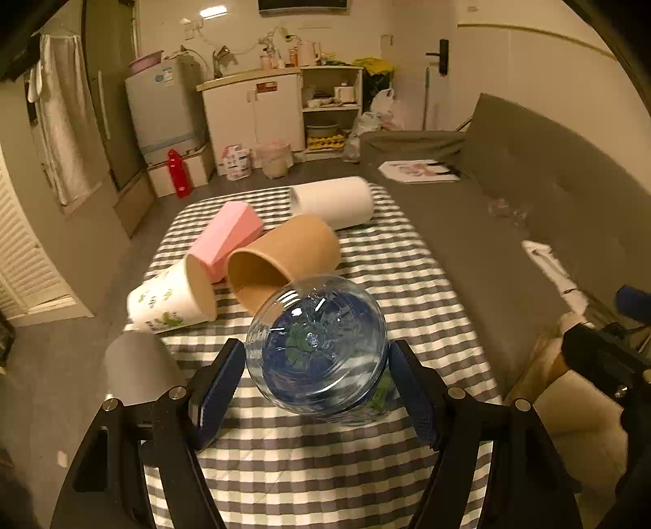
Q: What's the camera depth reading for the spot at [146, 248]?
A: 1.206 meters
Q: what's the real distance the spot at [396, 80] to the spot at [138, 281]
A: 2.315 meters
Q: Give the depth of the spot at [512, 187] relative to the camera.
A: 0.707 meters
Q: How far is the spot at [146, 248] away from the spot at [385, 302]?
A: 1.436 meters
